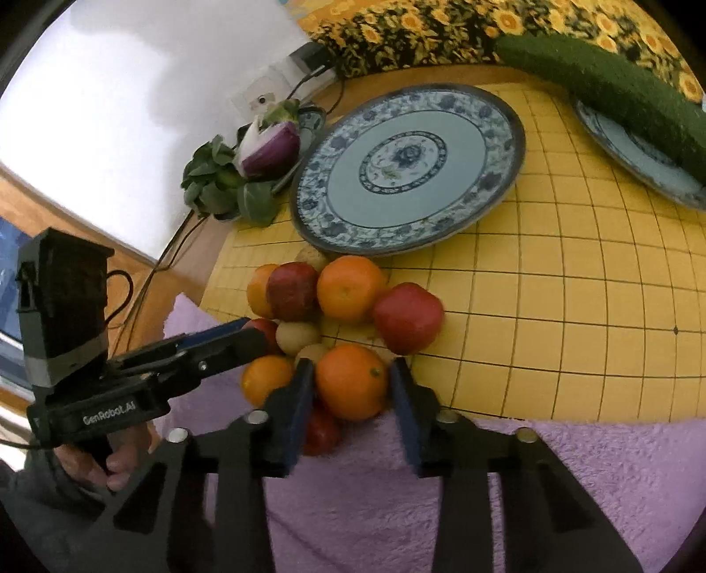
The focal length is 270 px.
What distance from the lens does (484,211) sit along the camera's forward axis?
0.113 metres

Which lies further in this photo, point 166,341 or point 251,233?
point 251,233

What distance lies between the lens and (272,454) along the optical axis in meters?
0.064

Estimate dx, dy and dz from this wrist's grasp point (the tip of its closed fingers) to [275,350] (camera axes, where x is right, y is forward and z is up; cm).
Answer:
(-4.7, 2.1, 0.4)

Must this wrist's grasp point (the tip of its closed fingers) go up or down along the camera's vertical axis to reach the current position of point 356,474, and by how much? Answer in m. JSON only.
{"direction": "down", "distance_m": 0.046}

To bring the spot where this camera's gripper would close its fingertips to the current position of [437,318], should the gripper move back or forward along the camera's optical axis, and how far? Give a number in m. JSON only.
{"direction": "back", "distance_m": 0.025}

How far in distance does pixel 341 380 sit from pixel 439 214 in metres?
0.100

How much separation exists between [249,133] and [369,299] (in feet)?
0.705

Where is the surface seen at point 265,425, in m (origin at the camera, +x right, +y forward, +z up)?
(-0.027, 0.073, -0.039)

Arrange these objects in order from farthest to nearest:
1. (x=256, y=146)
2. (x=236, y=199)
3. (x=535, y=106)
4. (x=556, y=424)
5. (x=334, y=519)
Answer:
(x=236, y=199), (x=256, y=146), (x=535, y=106), (x=334, y=519), (x=556, y=424)

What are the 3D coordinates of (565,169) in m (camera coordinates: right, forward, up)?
(0.127, 0.113, 0.076)

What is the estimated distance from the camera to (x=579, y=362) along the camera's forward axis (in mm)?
84

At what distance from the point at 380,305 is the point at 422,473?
71 millimetres

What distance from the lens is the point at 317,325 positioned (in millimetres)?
163

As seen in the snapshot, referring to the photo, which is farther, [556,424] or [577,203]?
[577,203]

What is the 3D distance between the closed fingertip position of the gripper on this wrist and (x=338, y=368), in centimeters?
2.5

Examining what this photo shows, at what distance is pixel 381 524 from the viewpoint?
0.293ft

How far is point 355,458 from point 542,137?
8.70 inches

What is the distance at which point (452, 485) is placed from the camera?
51 millimetres

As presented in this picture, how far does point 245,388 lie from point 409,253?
0.116m

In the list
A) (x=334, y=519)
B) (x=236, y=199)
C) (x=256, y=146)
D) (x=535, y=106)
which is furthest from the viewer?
(x=236, y=199)

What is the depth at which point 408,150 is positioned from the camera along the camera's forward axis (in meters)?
0.175

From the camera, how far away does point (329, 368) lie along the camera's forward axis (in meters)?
0.109

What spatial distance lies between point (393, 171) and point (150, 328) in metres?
0.421

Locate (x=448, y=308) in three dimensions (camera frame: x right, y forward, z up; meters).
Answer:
(0.046, 0.127, -0.007)

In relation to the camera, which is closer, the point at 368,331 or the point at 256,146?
the point at 368,331

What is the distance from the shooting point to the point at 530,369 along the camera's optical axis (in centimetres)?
9.6
